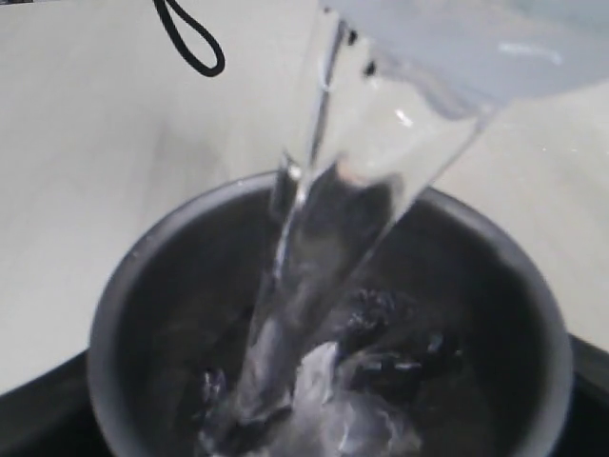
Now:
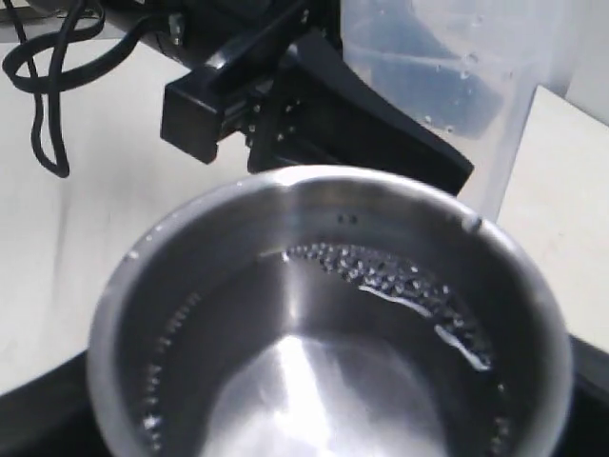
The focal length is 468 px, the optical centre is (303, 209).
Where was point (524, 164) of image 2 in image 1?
out of view
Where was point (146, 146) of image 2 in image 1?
[291, 101]
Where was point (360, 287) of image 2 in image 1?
moved
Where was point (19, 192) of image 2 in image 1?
[164, 150]
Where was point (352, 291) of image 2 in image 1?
moved
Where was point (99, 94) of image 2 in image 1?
[234, 46]
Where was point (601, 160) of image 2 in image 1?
out of view
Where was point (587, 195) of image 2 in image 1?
out of view
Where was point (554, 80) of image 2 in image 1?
out of view
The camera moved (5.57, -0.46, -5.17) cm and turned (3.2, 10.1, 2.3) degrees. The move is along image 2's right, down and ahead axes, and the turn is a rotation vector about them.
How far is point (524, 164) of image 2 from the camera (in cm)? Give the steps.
Match in image 1: out of view, so can't triangulate
Estimated depth: about 37.7 cm
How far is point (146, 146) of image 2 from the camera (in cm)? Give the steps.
Match in image 1: (291, 101)
Lens distortion: small
Corrected for the turn = (291, 101) rotated by (-3.2, -10.1, -2.3) degrees = (204, 129)
Shift in x = 204 - 146 = 58 px
Pixels from centre = 204 - 303 = -99 px
Depth = (focal length * move right - pixels from centre * move ahead) / shift = (468 * 5.57 - (-99) * (-5.17)) / 58 = (2606.76 - 511.83) / 58 = 2094.93 / 58 = 36.1 cm
